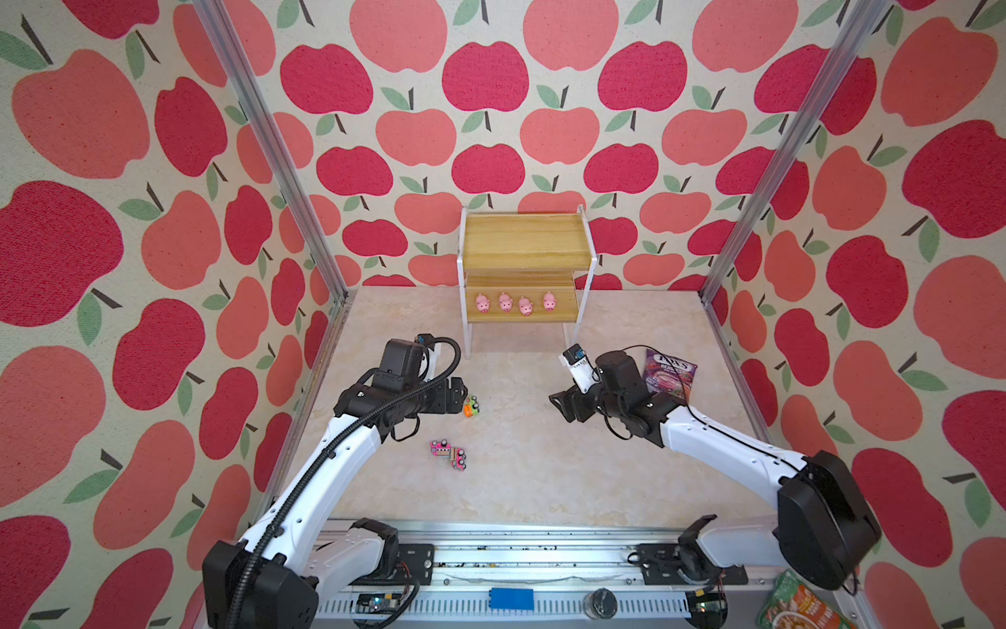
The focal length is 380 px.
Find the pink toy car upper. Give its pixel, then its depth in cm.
(442, 449), 88.5 cm
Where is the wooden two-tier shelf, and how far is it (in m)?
(528, 267), 0.823 m
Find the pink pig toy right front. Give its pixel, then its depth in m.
(505, 302), 0.959 m
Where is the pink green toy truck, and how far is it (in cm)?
(458, 455), 87.4 cm
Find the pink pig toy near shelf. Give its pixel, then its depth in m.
(549, 301), 0.963 m
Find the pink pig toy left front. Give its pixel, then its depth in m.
(482, 303), 0.958 m
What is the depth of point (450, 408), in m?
0.712
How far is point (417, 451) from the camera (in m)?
0.899
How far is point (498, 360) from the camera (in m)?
1.078
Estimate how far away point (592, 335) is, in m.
1.127
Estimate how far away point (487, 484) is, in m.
0.862
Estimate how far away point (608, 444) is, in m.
0.915
